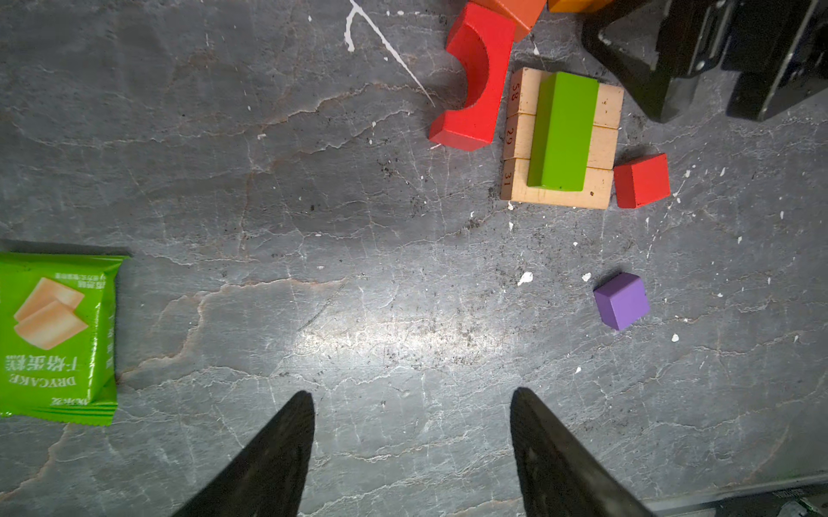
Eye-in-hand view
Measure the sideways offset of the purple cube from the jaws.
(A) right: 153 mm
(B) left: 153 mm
(A) right: 153 mm
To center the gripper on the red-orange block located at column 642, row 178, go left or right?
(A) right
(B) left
(A) right
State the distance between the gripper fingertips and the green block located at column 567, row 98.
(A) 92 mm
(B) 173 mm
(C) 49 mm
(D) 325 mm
(B) 173 mm
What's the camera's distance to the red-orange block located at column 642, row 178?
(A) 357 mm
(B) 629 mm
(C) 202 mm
(C) 202 mm
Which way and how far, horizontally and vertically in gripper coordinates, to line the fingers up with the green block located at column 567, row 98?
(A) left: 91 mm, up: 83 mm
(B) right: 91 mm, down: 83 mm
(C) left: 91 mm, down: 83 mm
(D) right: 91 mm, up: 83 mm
(D) right: 91 mm, up: 83 mm
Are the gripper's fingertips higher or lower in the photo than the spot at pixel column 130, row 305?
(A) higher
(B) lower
(B) lower
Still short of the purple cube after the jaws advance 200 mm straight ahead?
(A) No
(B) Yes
(A) No
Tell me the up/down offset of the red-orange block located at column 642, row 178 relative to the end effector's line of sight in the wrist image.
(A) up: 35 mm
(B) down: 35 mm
(A) up: 35 mm
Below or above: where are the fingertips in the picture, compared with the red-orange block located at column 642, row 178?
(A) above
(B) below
(B) below
